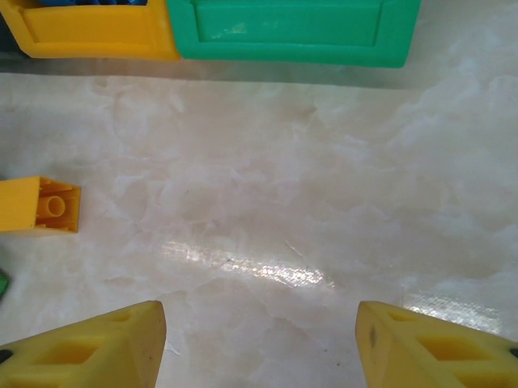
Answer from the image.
(1) Would you need to subtract from the yellow-orange container at 89,36's x-coordinate to reach the centre's x?
Solution: No.
(2) For someone facing the lens head-on, which arm, left or right, would have to reach across their body to touch the yellow-orange container at 89,36?
Solution: Left.
